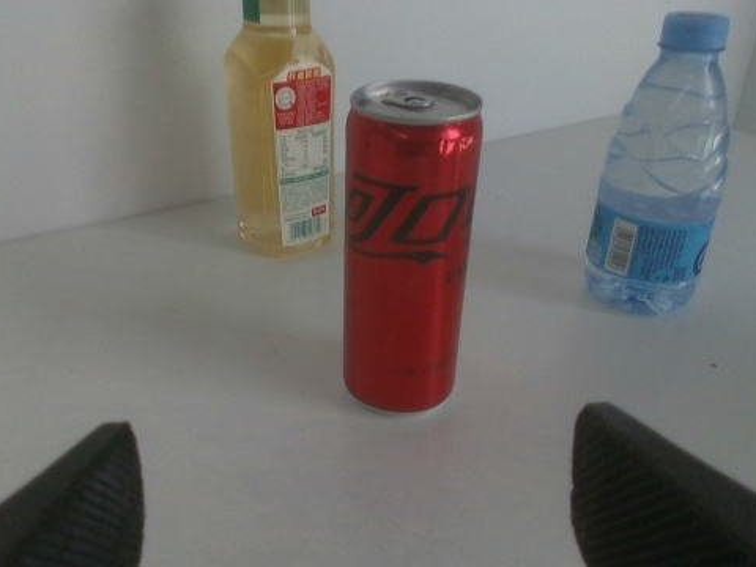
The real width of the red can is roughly 5.4cm.
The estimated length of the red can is 15.2cm.
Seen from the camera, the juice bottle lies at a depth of 44.5cm.
